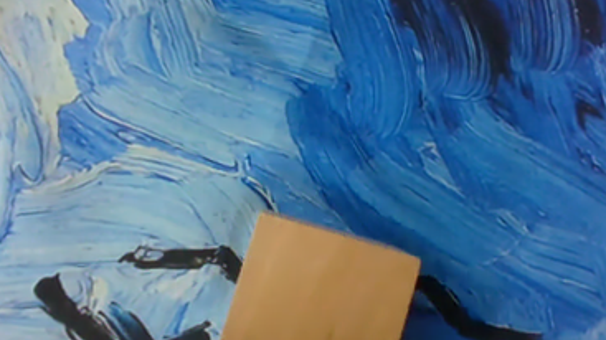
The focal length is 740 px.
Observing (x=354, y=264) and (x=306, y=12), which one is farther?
(x=306, y=12)

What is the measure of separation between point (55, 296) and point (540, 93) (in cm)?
21.6

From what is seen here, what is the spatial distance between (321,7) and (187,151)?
0.081 m

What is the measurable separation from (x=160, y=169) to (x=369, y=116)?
88 millimetres

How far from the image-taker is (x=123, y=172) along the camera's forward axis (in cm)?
30.1

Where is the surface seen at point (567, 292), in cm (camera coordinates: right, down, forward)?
(11.1, 5.2, 31.5)

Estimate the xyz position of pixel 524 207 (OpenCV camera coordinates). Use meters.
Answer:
(0.093, 0.016, 0.314)

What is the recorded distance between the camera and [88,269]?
11.78 inches

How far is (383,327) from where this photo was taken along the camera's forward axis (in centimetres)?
17.6

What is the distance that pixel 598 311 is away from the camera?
31.6 cm

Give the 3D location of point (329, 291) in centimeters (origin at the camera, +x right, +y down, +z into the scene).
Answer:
(0.6, 2.9, 17.9)

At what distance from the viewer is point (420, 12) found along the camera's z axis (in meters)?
0.312

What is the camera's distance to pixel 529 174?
31.5 centimetres

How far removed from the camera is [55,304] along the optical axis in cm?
29.8

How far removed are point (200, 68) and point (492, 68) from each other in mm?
123

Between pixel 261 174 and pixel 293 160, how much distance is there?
14 millimetres

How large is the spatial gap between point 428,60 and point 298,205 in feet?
0.270

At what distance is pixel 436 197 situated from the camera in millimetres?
311

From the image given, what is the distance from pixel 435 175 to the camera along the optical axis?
1.022 feet

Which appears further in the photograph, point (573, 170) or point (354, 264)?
point (573, 170)
